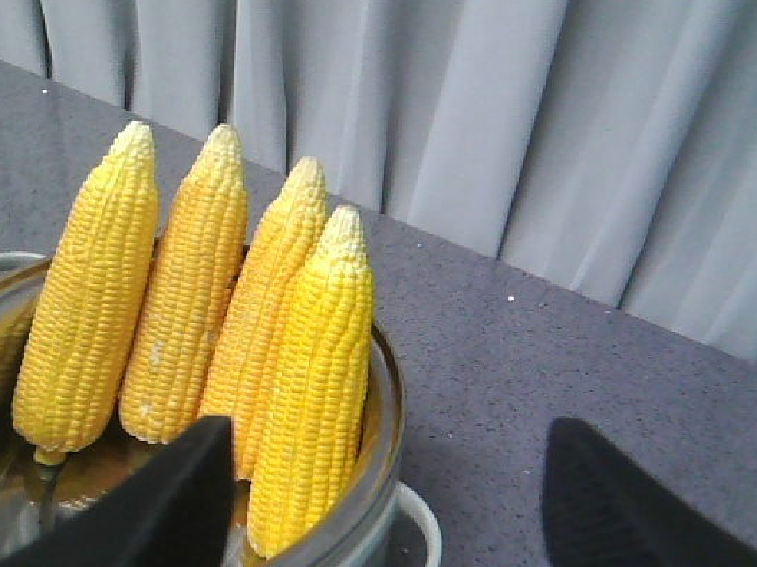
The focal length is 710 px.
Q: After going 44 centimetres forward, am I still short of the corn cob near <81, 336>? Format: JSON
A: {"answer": false}
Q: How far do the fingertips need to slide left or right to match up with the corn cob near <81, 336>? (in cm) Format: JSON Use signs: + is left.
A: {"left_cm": 15.9}
